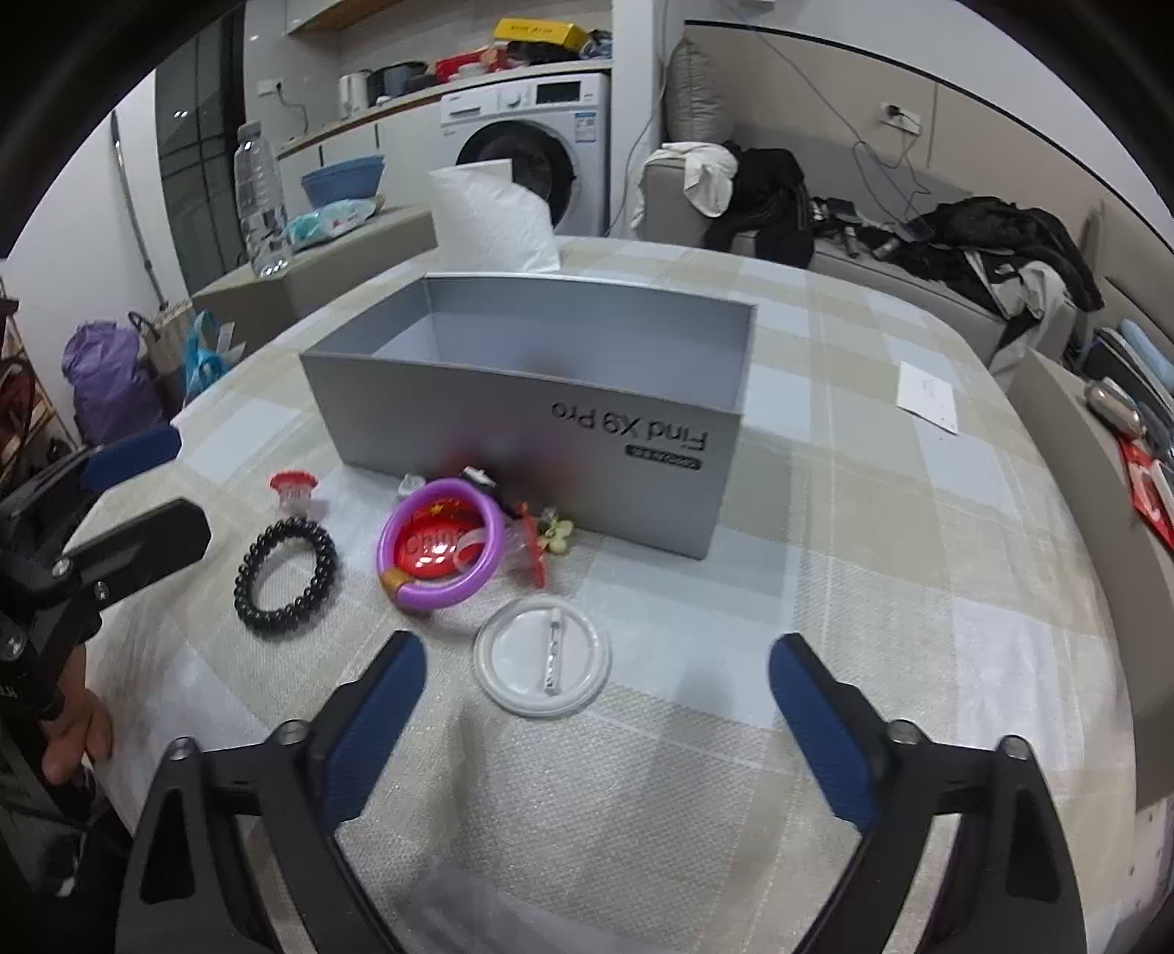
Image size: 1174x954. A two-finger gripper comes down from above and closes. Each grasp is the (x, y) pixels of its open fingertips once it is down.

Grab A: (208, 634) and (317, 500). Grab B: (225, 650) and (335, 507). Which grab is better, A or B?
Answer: B

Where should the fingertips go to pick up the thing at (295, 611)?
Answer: [[226, 638], [349, 521]]

